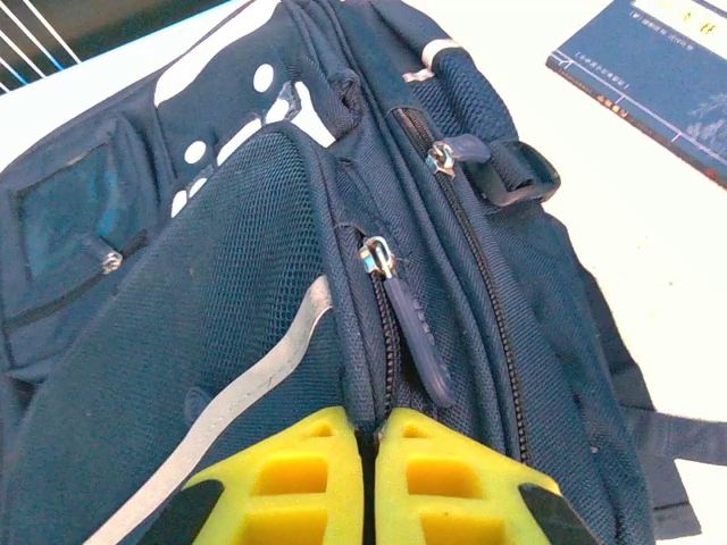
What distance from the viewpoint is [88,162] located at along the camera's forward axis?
33.1 cm

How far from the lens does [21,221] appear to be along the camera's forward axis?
330 millimetres

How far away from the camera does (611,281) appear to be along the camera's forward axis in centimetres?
29.4

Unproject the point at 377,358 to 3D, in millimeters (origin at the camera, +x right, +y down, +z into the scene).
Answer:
(3, 17, 87)

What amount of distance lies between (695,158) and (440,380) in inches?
13.12

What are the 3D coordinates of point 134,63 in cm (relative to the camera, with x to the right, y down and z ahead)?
(-21.5, -19.6, 41.1)

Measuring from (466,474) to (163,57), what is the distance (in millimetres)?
460

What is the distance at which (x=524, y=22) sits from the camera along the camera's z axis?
1.252 feet

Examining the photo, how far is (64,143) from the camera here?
13.37 inches

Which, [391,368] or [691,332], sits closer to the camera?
[391,368]

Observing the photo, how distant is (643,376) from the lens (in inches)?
10.66

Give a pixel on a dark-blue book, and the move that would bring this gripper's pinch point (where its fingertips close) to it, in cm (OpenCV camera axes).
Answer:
(665,74), offset (23.3, -18.8, 24.7)

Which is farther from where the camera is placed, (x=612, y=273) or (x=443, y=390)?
(x=612, y=273)

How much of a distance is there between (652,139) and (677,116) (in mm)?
23

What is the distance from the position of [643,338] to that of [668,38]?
253 mm

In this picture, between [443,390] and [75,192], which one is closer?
[443,390]

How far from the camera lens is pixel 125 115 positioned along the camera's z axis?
32.9cm

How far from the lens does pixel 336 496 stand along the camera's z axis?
0.06 metres
